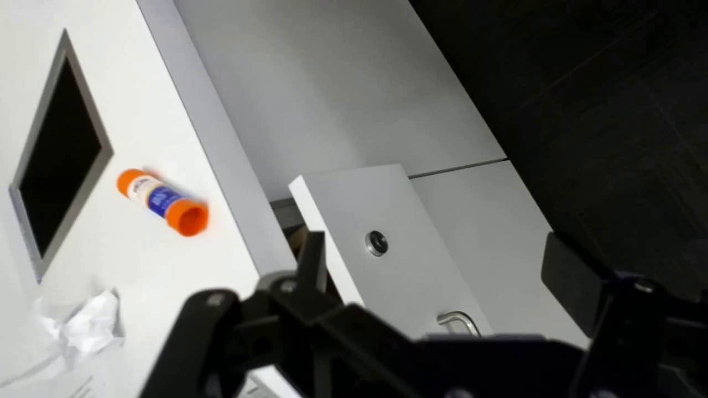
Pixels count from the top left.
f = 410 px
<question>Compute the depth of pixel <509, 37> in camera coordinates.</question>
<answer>91.8cm</answer>
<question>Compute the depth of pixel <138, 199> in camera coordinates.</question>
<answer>34.2cm</answer>
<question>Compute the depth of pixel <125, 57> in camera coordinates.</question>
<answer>38.4cm</answer>
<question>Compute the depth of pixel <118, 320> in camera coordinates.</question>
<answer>46.1cm</answer>
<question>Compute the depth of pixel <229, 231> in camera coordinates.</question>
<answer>32.0cm</answer>
